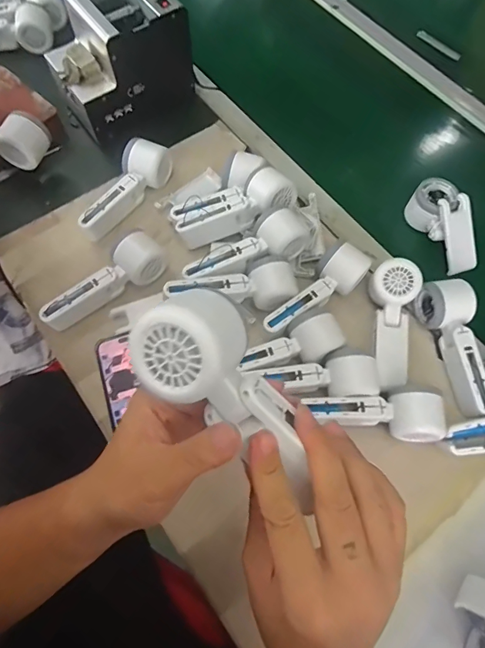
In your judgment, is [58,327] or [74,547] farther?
[58,327]

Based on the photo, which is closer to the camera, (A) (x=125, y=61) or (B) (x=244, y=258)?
(B) (x=244, y=258)

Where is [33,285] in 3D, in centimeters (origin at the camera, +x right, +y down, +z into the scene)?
(-28.3, -5.2, 54.5)

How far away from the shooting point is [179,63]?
605 millimetres

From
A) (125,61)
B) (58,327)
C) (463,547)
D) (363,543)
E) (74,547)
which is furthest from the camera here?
(125,61)

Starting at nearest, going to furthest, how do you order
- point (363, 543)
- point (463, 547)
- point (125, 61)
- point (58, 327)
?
point (363, 543) → point (463, 547) → point (58, 327) → point (125, 61)

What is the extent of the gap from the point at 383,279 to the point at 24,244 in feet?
1.595

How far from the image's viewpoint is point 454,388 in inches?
19.25

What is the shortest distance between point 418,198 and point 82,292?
1.547 ft

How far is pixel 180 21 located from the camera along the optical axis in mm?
559

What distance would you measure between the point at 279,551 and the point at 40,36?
86.2 cm

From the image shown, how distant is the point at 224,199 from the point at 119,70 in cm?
23.3

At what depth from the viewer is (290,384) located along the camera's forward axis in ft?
1.502

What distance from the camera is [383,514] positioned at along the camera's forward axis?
0.738 feet

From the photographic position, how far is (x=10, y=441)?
0.562 meters

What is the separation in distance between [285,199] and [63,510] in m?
0.436

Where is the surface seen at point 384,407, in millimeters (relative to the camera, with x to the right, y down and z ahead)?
(157, 93, 446)

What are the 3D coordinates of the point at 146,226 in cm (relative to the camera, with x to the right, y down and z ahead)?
(-13.9, -14.1, 58.4)

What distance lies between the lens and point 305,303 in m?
0.498

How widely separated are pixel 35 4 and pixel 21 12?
28mm

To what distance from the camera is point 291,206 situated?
55.0 centimetres

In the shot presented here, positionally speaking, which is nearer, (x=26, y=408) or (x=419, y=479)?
(x=419, y=479)

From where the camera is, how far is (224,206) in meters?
0.543
